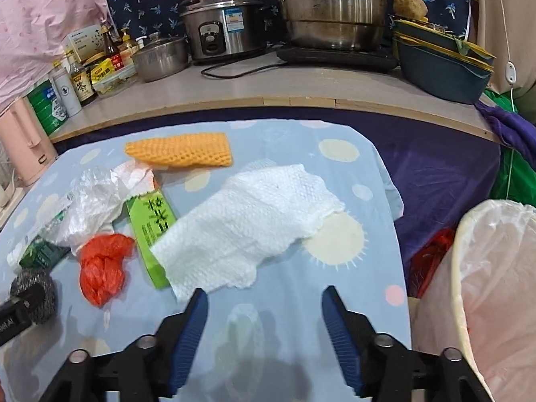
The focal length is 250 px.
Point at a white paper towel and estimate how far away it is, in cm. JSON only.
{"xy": [266, 209], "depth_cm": 20.2}
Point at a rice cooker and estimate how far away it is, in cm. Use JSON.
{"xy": [231, 30], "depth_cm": 50.4}
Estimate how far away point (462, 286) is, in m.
0.271
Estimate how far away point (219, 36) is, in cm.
50.8
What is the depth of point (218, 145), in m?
0.279
